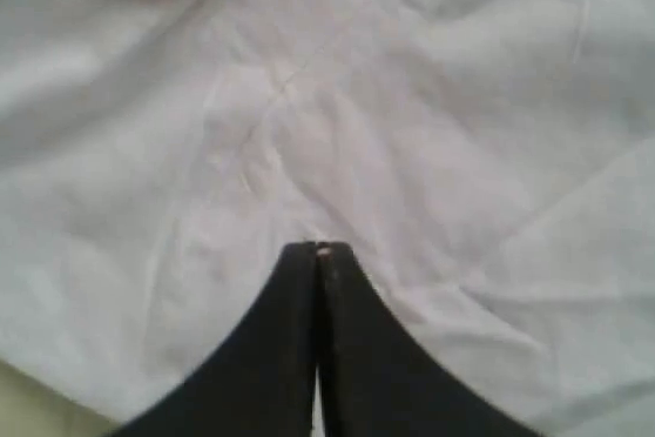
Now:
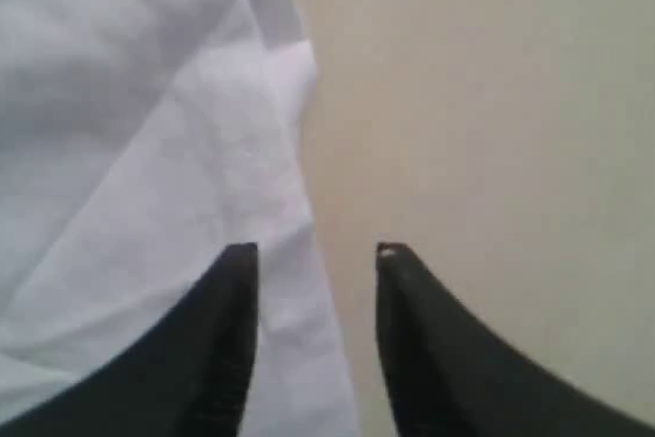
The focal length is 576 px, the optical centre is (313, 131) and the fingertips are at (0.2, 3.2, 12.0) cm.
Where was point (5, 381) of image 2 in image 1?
[469, 324]
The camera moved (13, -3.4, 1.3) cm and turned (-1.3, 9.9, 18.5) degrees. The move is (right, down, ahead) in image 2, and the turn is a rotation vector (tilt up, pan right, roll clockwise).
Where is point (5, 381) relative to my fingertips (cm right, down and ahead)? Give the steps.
In image 1: (469, 324)
Lens distortion: small
Corrected for the turn = (469, 324) rotated by (1.3, -9.9, -18.5) degrees = (415, 262)
Parallax in x = 415 - 5 = 410 px
Pixels from centre = 415 - 313 = 102 px
Depth = (focal length * move right - pixels from centre * move ahead) / parallax = (576 * 13 - 102 * 1.3) / 410 = (7488 - 132.6) / 410 = 7355.4 / 410 = 17.9 cm
Right of the camera: about -9.4 cm
Down from the camera: about 7.7 cm
Offset = (right, down, depth) - fingertips = (-9.4, 7.7, 17.9) - (0.2, 3.2, 12.0) = (-9.6, 4.5, 5.9) cm
If I closed now, would that point be between the fingertips? no
